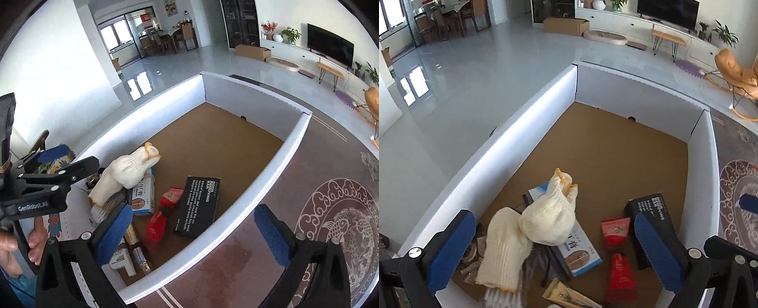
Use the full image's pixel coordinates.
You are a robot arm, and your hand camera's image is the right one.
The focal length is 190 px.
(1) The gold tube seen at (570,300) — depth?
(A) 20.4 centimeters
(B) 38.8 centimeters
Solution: A
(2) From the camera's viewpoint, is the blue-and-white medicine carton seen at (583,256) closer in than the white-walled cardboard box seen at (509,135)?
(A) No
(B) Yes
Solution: B
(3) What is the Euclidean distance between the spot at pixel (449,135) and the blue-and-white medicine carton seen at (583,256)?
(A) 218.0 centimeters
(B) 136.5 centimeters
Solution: B
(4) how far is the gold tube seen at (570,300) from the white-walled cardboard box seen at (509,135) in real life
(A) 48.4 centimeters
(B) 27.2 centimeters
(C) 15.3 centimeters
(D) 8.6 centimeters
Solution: B
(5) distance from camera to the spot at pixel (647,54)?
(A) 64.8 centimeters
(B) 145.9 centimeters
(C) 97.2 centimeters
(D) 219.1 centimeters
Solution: D
